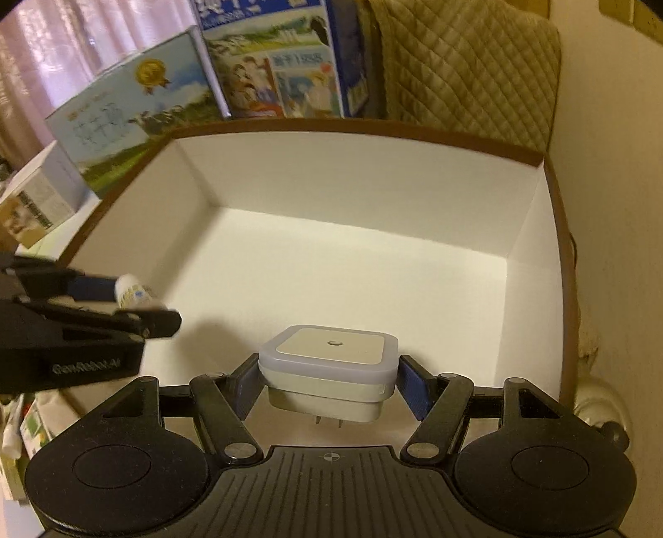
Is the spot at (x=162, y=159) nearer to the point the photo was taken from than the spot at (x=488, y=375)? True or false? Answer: false
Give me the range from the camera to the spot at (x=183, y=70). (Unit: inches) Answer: 13.4 in
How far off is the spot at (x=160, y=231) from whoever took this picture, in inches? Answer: 11.5 in
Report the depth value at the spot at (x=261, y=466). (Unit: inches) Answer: 2.0 in
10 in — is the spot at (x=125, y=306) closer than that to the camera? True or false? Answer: true
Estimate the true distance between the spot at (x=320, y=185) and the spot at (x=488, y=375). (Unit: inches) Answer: 8.3 in
